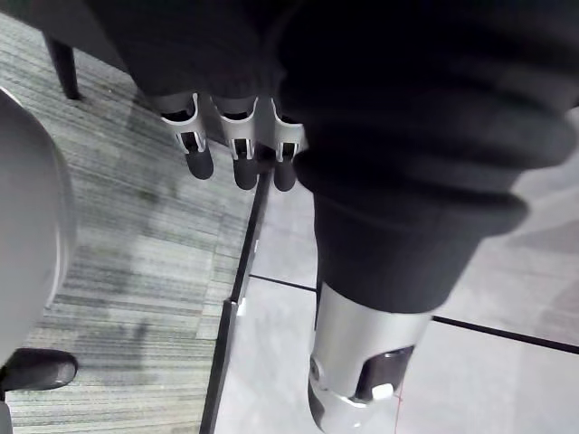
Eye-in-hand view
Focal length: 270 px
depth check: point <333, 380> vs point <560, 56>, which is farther point <333, 380>
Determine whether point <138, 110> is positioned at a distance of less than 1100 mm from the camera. Yes
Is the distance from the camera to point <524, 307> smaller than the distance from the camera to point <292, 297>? Yes
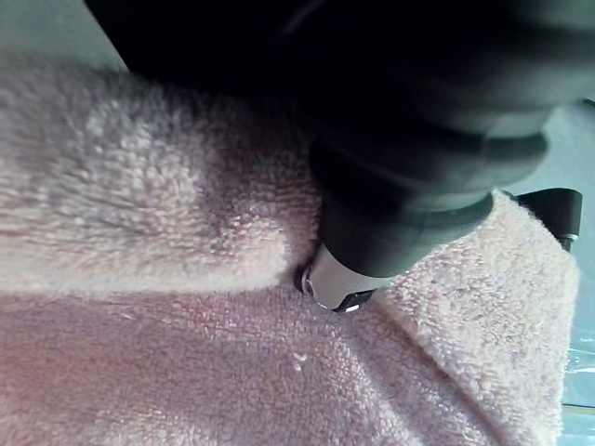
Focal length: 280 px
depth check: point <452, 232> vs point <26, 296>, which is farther point <26, 296>
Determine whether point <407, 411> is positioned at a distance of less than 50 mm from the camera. No
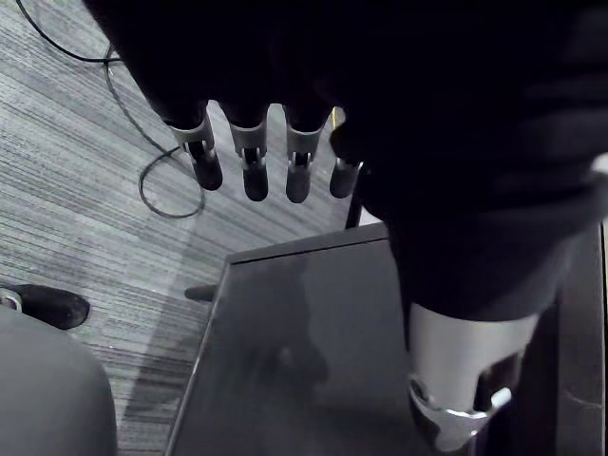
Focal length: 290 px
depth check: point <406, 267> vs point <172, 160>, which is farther point <172, 160>
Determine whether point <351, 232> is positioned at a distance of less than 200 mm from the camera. No
